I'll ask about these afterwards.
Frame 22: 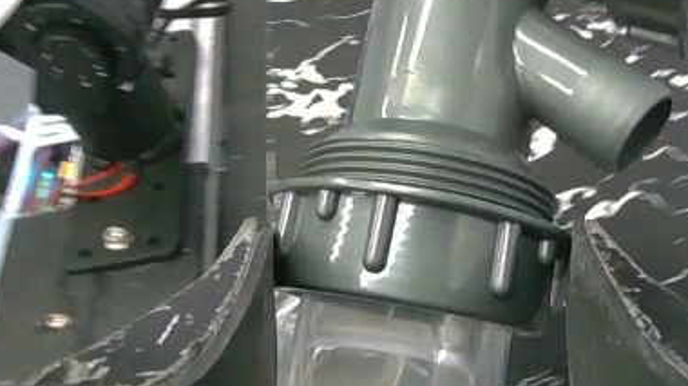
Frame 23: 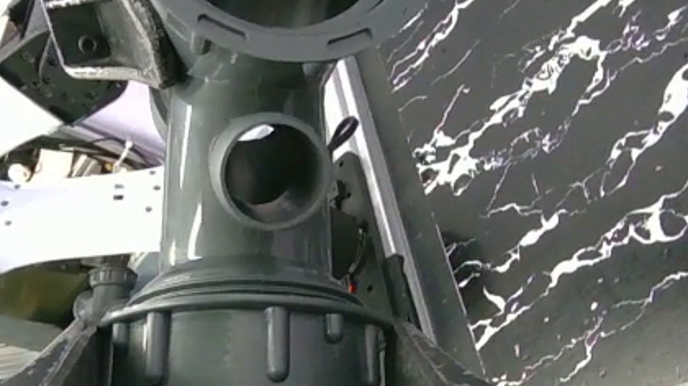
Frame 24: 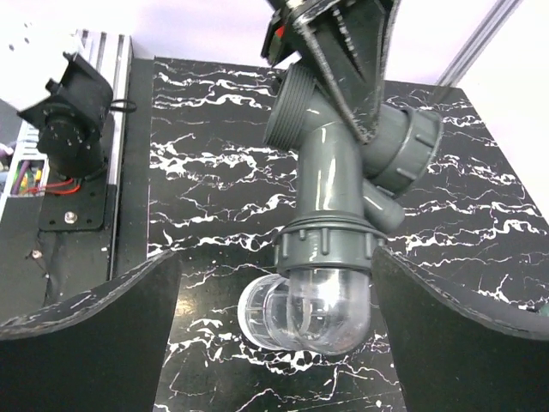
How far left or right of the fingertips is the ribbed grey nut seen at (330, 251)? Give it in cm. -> About 3.0 cm to the right, I think.
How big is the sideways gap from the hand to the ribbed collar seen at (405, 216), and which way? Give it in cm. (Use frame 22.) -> Roughly 0.6 cm to the left.
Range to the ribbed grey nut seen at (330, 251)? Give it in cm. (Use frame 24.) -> It's roughly 17.9 cm from the lens.
